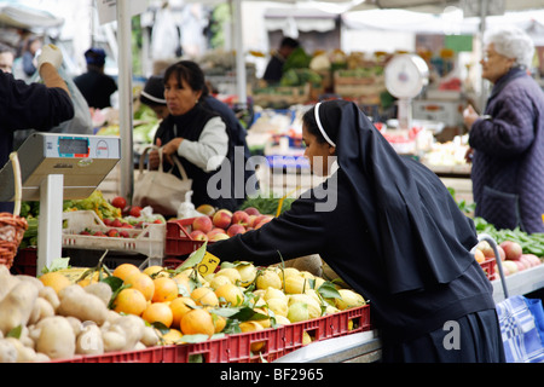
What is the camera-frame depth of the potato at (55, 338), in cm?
361.4
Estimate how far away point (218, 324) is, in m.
4.396
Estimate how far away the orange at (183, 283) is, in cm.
492.9
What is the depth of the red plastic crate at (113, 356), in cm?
381.8
